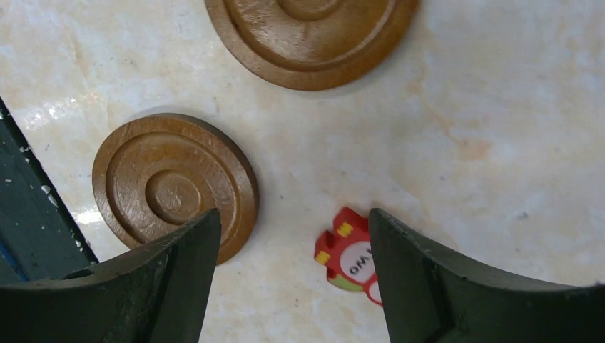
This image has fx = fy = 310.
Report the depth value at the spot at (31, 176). 0.213 m.
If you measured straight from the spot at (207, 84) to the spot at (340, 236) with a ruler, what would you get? About 0.122 m apart.
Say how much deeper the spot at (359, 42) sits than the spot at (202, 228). It's 0.038 m farther away.
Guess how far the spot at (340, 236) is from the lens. Around 0.191 m.
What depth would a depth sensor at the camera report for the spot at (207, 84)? The spot at (207, 84) sits about 0.182 m away.
